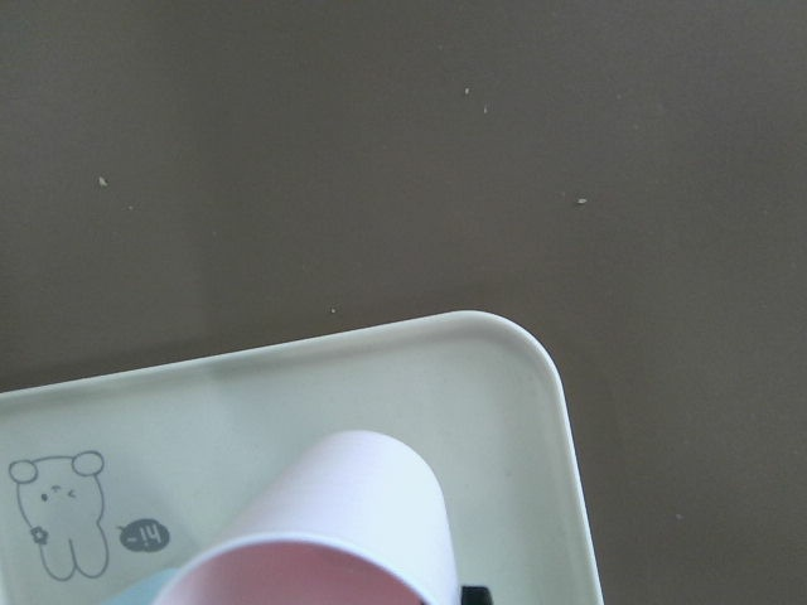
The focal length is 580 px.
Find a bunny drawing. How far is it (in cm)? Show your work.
Position in the image: (57, 517)
Edge pixels: (54, 456), (71, 577)
Span in the image = √((71 - 54)² + (577 - 456)²) = 122 px
True span ≈ 6.2 cm
Depth = focal length · true span / span in the image = 580 · 6.2 / 122 = 29.5 cm
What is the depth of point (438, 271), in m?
0.234
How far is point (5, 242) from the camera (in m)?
0.288
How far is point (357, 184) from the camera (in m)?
0.240
